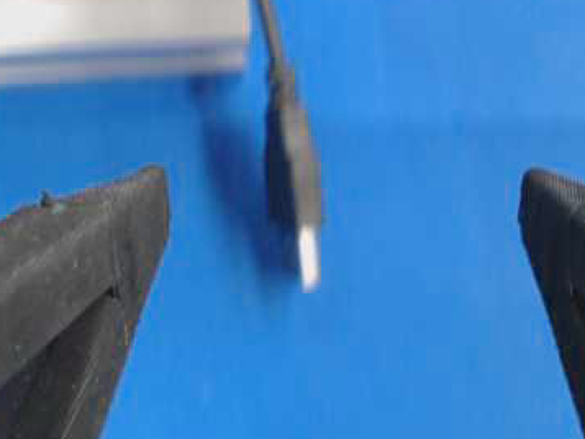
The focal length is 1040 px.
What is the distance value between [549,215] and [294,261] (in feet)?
0.351

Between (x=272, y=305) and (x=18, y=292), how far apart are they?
14.5 centimetres

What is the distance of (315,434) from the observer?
0.239 m

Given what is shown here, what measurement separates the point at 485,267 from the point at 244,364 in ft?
0.203

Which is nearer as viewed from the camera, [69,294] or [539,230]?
[69,294]

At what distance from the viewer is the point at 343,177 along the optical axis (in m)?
0.250

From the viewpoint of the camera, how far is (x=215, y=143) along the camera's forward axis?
0.248 meters

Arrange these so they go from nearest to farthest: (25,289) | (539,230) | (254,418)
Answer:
(25,289), (539,230), (254,418)

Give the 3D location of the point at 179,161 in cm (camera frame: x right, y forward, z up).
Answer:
(-2.7, 24.6, 1.4)

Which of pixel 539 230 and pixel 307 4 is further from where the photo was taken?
pixel 307 4

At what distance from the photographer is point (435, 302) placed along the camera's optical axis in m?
0.247

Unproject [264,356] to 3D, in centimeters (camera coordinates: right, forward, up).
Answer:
(-0.6, 24.1, -3.1)

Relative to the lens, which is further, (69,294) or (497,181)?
(497,181)

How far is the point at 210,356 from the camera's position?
0.239 metres

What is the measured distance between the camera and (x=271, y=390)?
240mm

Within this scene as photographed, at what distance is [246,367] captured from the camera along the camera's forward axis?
0.240 metres

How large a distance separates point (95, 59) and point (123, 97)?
0.59 inches

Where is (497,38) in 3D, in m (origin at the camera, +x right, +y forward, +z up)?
(0.052, 0.261, 0.046)

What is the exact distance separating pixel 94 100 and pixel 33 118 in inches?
0.57

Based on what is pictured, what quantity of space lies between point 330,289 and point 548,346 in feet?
0.177

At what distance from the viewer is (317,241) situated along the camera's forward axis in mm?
246

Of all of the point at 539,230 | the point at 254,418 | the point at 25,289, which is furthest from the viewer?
the point at 254,418

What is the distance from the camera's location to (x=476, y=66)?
0.850 feet
